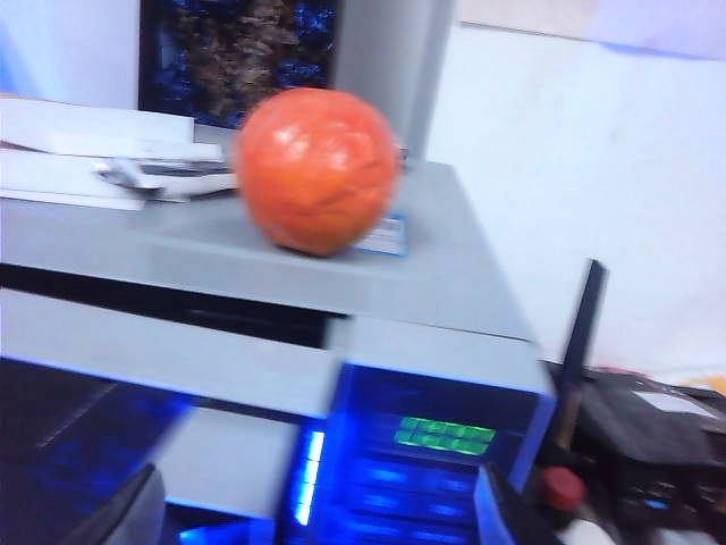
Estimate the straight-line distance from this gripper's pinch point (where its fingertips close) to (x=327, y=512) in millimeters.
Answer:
135

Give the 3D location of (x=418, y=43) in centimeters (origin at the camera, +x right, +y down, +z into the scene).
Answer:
(6.5, -30.4, 69.5)

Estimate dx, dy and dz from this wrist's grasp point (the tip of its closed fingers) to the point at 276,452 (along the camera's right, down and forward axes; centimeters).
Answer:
(-1.8, 1.5, 5.2)

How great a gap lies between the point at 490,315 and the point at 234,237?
0.126 m

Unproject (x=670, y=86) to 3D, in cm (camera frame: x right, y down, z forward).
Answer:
(31.7, -19.3, 54.4)

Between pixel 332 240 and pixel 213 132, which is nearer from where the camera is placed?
pixel 332 240

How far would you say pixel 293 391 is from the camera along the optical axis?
0.164m

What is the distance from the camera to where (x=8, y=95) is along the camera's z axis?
1.370ft

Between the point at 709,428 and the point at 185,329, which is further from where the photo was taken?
the point at 709,428

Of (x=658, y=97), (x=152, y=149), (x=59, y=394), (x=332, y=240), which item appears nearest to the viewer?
(x=59, y=394)

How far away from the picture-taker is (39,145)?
0.315 metres

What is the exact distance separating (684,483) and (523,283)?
282 mm

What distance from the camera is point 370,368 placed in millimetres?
184

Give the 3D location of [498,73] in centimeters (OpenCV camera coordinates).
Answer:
(13.3, -20.3, 53.4)

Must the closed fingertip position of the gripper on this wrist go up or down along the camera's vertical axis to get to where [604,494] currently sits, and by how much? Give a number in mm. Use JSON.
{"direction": "down", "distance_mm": 140}

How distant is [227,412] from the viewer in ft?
0.516

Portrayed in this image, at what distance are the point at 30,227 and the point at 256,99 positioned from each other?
400 mm

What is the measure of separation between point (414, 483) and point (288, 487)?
3.07 inches

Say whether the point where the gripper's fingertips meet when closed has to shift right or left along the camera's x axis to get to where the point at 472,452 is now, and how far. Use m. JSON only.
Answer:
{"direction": "right", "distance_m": 0.049}

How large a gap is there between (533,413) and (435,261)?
0.096m

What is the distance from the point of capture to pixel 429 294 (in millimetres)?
231

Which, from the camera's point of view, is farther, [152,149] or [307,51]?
[307,51]

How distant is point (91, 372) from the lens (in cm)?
15.8

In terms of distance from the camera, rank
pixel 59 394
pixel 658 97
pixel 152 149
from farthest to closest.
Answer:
pixel 658 97
pixel 152 149
pixel 59 394

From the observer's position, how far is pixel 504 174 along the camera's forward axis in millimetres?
582

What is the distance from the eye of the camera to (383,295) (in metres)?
0.224

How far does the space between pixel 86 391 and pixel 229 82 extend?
49.8 centimetres
